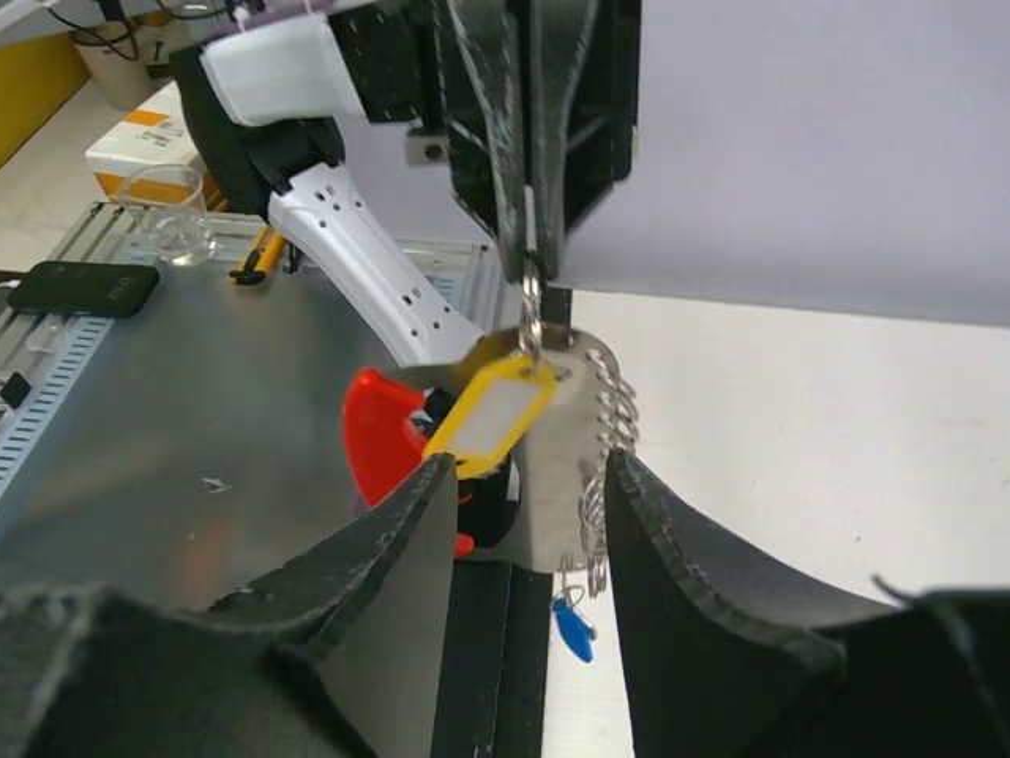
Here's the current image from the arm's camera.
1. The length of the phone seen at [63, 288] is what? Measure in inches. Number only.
6.0
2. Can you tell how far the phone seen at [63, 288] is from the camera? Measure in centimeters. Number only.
74.9
